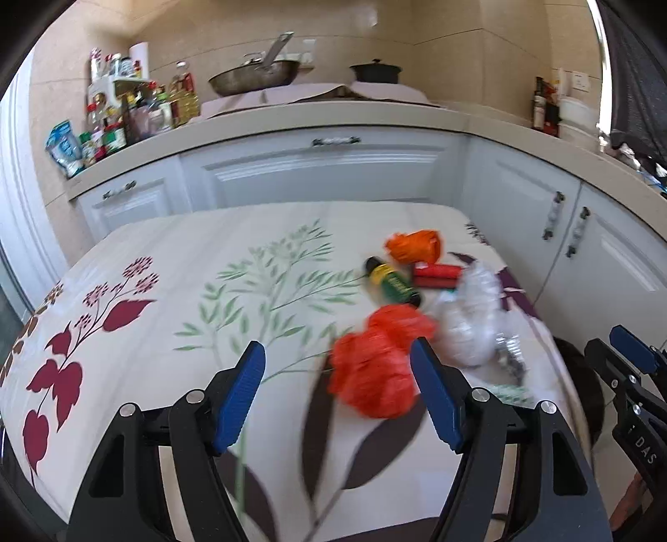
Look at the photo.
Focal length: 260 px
**Question:** How much distance lies between the spot at pixel (302, 63) and the crumpled red plastic bag @ (377, 361), point to point (cm)? Answer in a sentence.
**Answer:** A straight line from the spot at pixel (302, 63) to the crumpled red plastic bag @ (377, 361) would be 115.6 cm long.

**Question:** Estimate depth: the floral-cloth tabletop @ (174, 292). Use cm. Answer in a sentence.
**Answer:** Judging by eye, the floral-cloth tabletop @ (174, 292) is 25.0 cm from the camera.

**Question:** Could you tell me how far apart the floral-cloth tabletop @ (174, 292) and the spot at pixel (161, 172) really are (cm)? Answer in a sentence.
**Answer:** Going straight from the floral-cloth tabletop @ (174, 292) to the spot at pixel (161, 172) covers 45.1 cm.

**Question:** Which sits in front relative to the camera, the crumpled red plastic bag @ (377, 361) or the spot at pixel (323, 93)? Answer in a sentence.
**Answer:** Between the crumpled red plastic bag @ (377, 361) and the spot at pixel (323, 93), the one that comes first in depth is the crumpled red plastic bag @ (377, 361).

**Question:** What is the range offset of the spot at pixel (302, 63) behind the spot at pixel (531, 337) (cm)? Answer in a sentence.
**Answer:** Along the optical axis, the spot at pixel (302, 63) is offset behind the spot at pixel (531, 337) by 59.6 cm.

**Question:** For this image, determine the depth of the spot at pixel (161, 172). Use cm. Answer in a sentence.
**Answer:** Seen from the camera, the spot at pixel (161, 172) lies at a depth of 48.9 cm.

